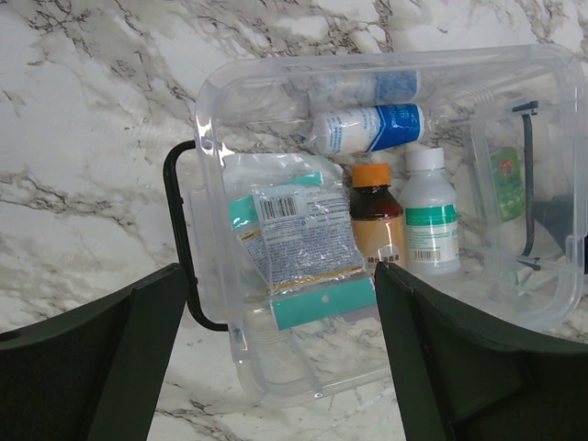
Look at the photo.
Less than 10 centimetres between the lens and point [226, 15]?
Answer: No.
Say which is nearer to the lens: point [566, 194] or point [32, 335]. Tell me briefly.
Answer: Of point [566, 194] and point [32, 335], the camera is closer to point [32, 335].
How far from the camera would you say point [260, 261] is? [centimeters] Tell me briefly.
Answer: From the lens, point [260, 261] is about 25.9 centimetres away.
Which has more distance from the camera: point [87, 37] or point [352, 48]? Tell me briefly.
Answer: Depth comparison of point [352, 48] and point [87, 37]: the farther is point [352, 48].
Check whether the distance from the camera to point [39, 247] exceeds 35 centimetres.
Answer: No.
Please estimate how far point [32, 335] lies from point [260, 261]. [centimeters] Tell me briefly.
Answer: In the real scene, point [32, 335] and point [260, 261] are separated by 18.7 centimetres, point to point.
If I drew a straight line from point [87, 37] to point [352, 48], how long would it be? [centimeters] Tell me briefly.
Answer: Taking depth into account, point [87, 37] and point [352, 48] are 19.2 centimetres apart.
